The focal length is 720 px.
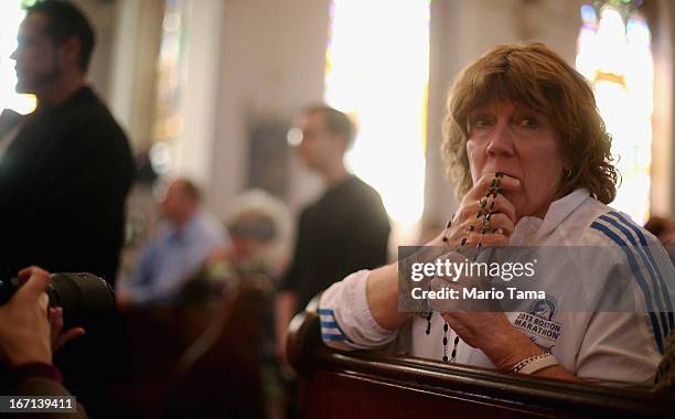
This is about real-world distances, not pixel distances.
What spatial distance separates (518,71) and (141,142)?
737 centimetres

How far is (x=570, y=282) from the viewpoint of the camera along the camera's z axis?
46.3 inches

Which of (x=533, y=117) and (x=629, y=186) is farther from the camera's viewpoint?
(x=629, y=186)

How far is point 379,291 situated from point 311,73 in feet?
22.4

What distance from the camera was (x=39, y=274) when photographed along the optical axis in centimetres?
113

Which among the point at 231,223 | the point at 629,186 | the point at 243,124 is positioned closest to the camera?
the point at 629,186

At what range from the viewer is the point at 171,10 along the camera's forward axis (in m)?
8.29

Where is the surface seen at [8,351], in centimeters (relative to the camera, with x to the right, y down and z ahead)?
(-48, 20, 104)

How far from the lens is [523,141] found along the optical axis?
126 cm

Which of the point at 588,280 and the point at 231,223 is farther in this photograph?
the point at 231,223

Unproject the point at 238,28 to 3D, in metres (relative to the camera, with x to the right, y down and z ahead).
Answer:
(-1.06, -1.94, 7.72)

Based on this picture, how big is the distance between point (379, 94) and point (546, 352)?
6.42m

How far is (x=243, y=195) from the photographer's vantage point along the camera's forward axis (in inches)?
297

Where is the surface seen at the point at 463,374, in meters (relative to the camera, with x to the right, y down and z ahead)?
(0.19, 0.25, 1.09)

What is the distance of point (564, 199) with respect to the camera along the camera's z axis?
4.09ft

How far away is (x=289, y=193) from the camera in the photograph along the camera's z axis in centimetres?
773

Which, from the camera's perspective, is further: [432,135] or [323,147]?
[432,135]

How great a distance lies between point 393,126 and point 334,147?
397 cm

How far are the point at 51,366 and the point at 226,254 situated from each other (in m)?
3.59

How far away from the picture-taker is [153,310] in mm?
4465

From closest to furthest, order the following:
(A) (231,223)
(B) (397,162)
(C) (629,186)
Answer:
(C) (629,186) < (A) (231,223) < (B) (397,162)

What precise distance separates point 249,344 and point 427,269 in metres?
2.33

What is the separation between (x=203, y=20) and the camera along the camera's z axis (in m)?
7.62
